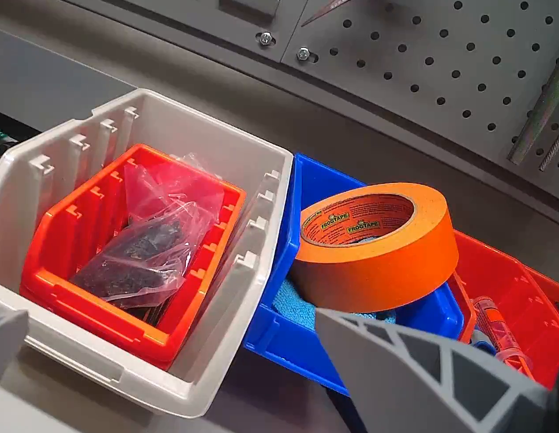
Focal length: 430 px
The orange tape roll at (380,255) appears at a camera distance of 10.0 in.
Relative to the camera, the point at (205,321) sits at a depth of 9.3 in.
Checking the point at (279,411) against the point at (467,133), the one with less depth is the point at (279,411).
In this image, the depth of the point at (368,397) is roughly 3.6 in.
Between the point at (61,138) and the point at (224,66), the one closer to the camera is the point at (61,138).
